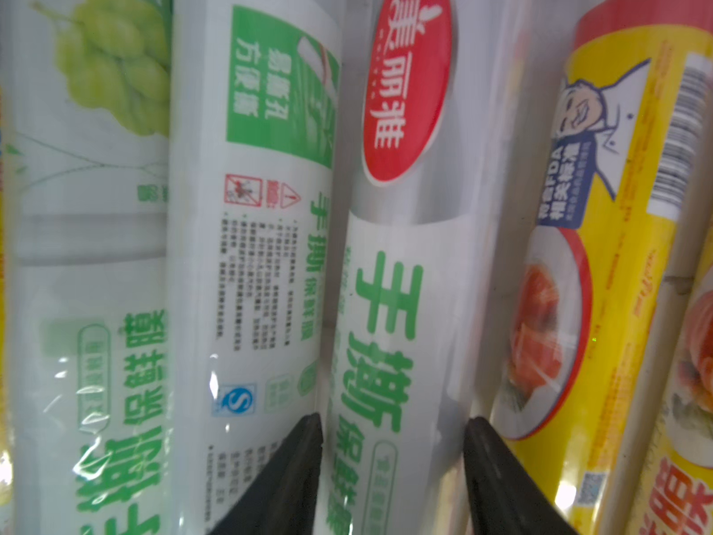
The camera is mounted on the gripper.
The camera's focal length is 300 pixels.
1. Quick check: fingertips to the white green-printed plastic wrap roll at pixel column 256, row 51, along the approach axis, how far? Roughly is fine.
Around 3cm to go.
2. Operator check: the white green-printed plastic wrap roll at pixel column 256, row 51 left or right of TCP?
Should be left.
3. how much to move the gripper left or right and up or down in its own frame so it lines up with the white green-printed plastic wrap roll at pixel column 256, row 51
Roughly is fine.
You'd move 4cm to the left and 10cm up.
